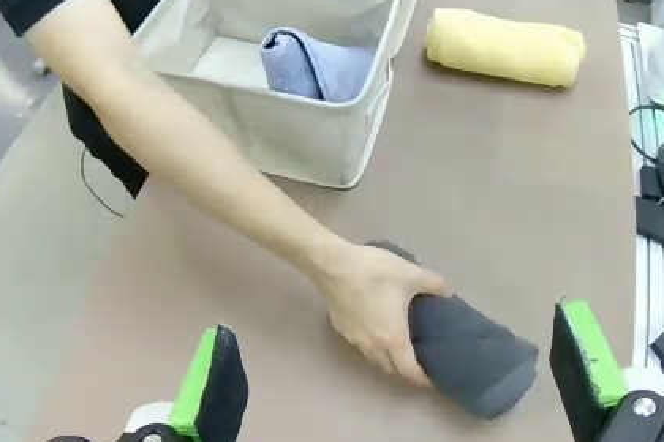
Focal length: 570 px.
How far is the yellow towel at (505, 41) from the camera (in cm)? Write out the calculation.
Actual size ≈ 7.7 cm
Opposite edges: (500, 76), (509, 21)
Size in pixels = √((509 − 500)² + (76 − 21)²) = 56 px
Depth = focal length × actual size ÷ size in pixels = 570 × 7.7 ÷ 56 = 78.4 cm
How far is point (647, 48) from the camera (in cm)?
105.4
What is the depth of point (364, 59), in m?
0.714
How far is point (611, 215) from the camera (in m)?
0.654
